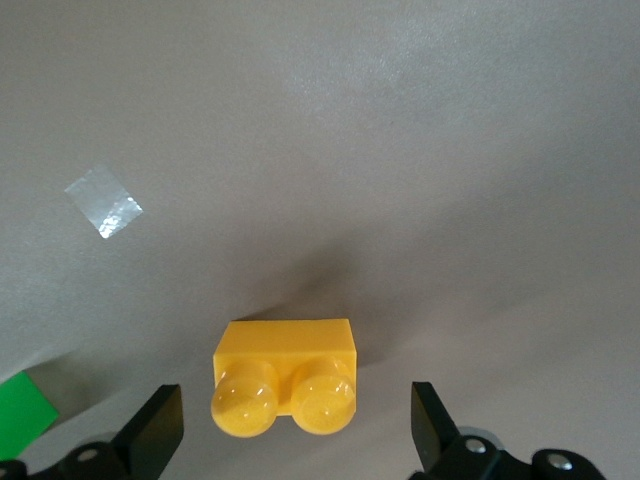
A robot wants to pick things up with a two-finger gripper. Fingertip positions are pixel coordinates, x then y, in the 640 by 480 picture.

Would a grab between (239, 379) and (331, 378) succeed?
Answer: No

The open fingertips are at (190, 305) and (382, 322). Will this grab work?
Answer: No

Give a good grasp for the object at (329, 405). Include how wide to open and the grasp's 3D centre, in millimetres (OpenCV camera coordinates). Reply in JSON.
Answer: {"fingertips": [[288, 302], [291, 434]], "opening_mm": 68, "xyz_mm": [-15, 59, 180]}

